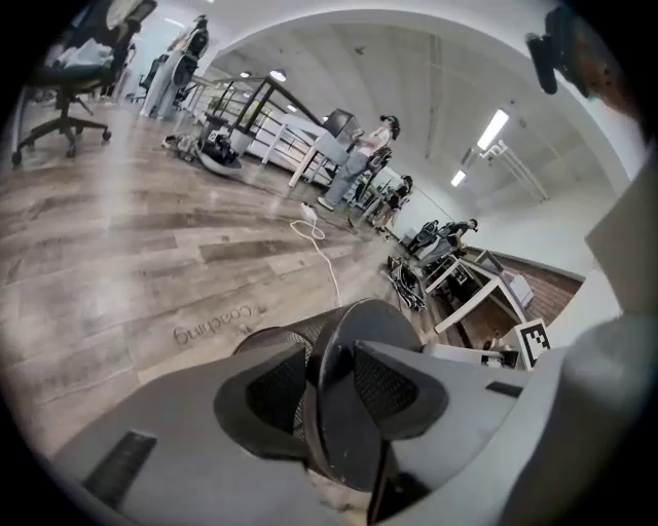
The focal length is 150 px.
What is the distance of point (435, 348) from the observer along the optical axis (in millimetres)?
162

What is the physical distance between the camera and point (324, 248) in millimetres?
1049

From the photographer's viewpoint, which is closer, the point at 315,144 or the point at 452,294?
the point at 315,144

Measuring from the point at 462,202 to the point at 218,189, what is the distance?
7.007m

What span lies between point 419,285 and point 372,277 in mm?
703

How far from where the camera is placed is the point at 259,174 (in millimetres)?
1444

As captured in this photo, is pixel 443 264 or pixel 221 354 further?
pixel 443 264

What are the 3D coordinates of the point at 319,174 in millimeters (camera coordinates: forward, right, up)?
(3251, -244, 2020)

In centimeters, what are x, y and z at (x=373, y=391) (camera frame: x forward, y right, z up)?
(8.2, 2.8, -8.4)

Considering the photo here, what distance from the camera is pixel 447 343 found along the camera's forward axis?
46.82 inches

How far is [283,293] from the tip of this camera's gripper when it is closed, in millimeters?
461

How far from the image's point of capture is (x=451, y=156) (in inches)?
146.86

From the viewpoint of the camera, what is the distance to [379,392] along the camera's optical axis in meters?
0.076

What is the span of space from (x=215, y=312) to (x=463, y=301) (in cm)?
324.8

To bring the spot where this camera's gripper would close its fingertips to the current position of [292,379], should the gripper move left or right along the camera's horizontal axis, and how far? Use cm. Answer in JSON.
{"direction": "left", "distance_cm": 3.2}

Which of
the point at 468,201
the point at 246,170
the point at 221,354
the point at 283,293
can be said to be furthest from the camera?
the point at 468,201

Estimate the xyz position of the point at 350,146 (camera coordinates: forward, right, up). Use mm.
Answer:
(2186, 329, 1909)

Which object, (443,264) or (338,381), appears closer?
(338,381)

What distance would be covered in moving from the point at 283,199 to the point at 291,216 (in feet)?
0.921

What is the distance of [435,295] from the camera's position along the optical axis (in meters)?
2.437

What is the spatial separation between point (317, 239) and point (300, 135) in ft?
7.714

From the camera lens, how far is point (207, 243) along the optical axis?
46.2cm

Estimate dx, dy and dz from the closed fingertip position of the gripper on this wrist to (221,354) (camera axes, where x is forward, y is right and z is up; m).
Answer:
(0.166, -0.250, -0.153)

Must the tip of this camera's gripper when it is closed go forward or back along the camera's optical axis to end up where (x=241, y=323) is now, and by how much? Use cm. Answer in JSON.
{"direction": "forward", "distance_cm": 25.3}

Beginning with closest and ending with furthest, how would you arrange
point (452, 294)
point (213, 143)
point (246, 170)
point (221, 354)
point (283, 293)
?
1. point (221, 354)
2. point (283, 293)
3. point (213, 143)
4. point (246, 170)
5. point (452, 294)

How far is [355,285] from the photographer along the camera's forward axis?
0.928 m

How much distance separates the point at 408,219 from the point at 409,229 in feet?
1.353
